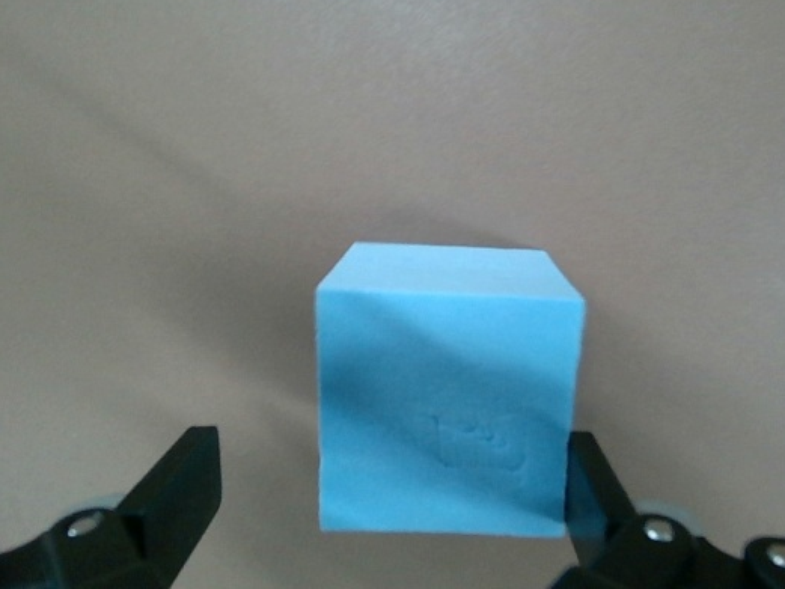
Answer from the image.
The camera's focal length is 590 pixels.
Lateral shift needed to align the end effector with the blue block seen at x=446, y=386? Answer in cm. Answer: Around 1.3 cm to the right.
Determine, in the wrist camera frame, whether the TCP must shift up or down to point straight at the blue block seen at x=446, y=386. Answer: Should be up.
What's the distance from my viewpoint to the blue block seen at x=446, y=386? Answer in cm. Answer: I'd say 13.2 cm.
